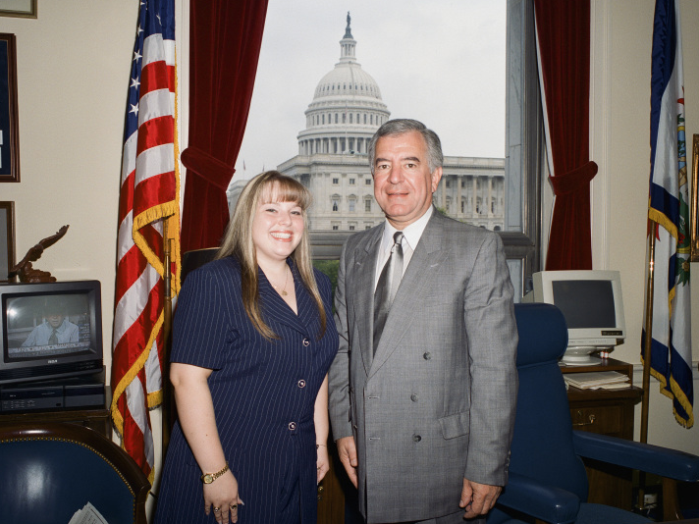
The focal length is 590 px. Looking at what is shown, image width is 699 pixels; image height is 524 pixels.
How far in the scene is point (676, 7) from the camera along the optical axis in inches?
124

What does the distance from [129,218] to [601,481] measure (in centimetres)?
247

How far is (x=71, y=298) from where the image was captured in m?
2.46

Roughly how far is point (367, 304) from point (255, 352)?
0.43 m

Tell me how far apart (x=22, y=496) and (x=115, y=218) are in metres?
1.49

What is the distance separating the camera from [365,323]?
1.82 m

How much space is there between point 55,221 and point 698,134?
3555 millimetres

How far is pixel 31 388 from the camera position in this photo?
2322mm

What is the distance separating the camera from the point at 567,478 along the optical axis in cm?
221

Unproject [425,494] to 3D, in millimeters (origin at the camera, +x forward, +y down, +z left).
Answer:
(1731, 684, -224)

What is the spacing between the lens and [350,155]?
11.1 feet

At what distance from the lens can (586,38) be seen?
131 inches

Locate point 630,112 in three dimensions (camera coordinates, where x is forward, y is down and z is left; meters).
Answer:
(3.39, -0.87, -1.63)

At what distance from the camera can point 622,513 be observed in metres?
2.07

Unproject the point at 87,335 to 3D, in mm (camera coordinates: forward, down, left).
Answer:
(2481, 310, 1110)

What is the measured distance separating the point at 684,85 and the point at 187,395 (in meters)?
3.38

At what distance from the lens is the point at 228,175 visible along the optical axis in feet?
9.36

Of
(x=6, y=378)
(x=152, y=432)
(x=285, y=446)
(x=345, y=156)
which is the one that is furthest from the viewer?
(x=345, y=156)

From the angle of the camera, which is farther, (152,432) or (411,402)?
(152,432)

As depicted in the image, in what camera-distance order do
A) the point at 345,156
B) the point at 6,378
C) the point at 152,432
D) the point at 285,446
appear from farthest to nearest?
the point at 345,156 > the point at 152,432 > the point at 6,378 > the point at 285,446

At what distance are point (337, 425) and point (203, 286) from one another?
28.7 inches

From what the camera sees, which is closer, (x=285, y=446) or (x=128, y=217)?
(x=285, y=446)

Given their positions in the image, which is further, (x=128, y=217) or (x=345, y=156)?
(x=345, y=156)
